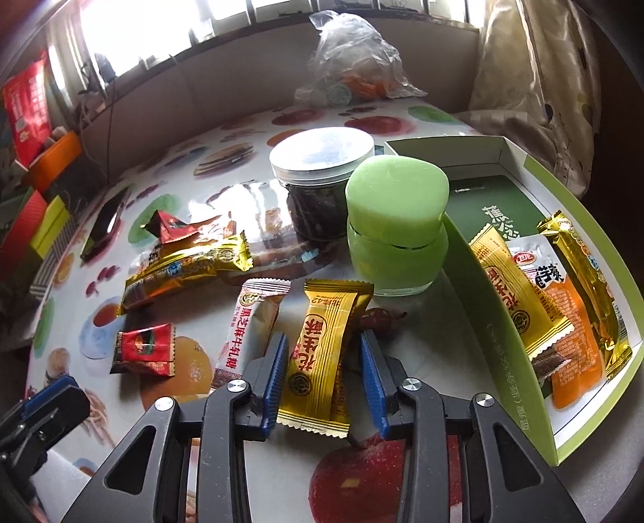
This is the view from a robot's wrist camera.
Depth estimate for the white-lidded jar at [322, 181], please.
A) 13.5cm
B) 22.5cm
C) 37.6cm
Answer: A)
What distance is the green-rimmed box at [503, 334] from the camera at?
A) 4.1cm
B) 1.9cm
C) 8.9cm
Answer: C)
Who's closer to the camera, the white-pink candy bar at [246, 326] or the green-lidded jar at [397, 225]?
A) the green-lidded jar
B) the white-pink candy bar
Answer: A)
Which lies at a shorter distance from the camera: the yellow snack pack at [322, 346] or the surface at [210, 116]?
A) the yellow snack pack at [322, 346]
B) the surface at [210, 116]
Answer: A)
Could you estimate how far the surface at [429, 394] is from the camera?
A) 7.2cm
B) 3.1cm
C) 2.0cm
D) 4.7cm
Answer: A)
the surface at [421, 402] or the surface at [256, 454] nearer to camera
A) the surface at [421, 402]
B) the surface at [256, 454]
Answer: A)
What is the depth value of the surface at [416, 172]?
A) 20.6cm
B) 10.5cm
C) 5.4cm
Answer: B)
